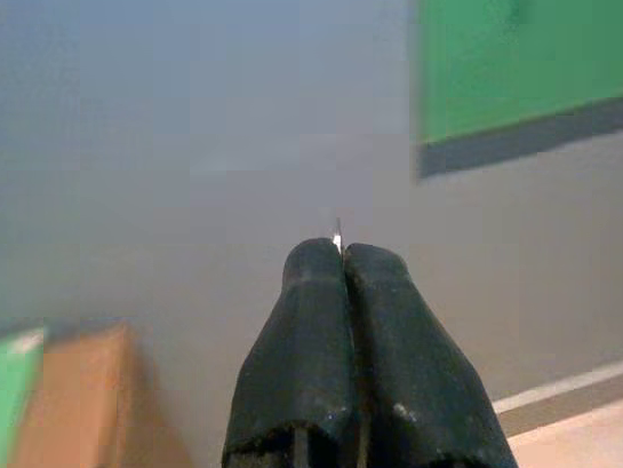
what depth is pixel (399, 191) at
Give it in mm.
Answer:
524 mm
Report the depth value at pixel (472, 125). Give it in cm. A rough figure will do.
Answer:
50 cm
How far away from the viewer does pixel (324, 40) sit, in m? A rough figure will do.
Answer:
0.42 m
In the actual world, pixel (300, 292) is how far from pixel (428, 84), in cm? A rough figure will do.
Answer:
43 cm
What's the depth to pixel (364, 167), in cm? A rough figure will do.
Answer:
49 cm
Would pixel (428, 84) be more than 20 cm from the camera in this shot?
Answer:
yep
